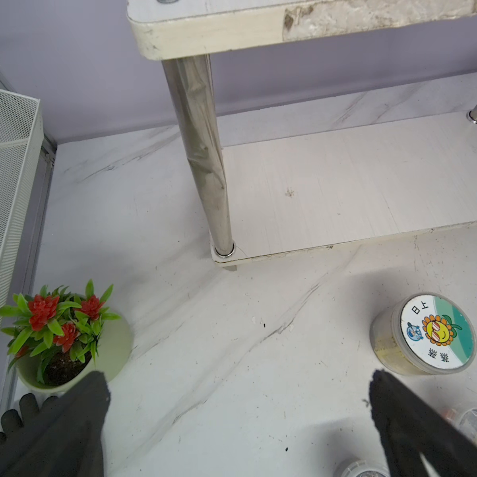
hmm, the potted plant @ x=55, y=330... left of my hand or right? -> left
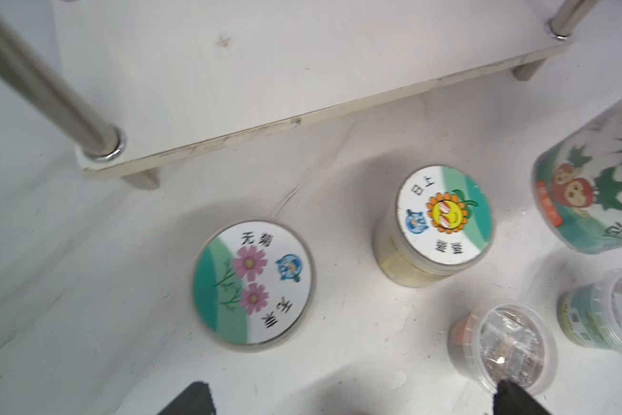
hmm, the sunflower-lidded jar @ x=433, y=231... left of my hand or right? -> right
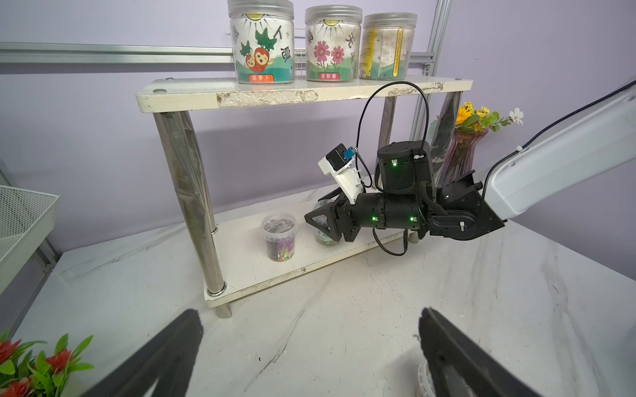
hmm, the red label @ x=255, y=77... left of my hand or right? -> left
